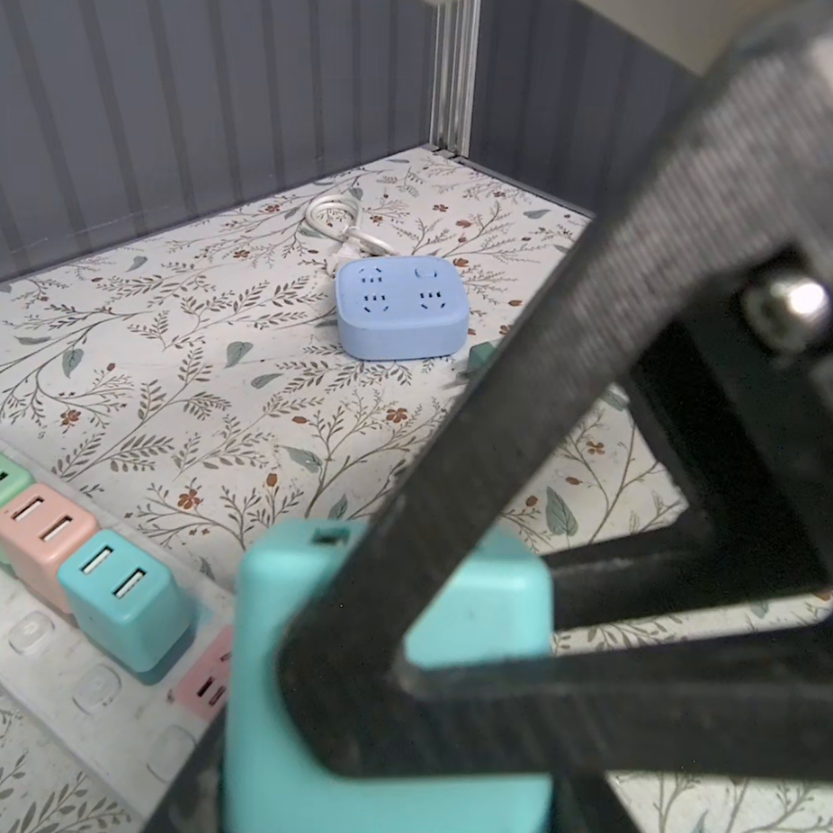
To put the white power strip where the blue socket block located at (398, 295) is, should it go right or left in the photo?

right

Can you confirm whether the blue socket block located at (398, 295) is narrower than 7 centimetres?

No

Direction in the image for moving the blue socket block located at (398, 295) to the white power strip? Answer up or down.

down

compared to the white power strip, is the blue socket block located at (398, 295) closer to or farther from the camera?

farther

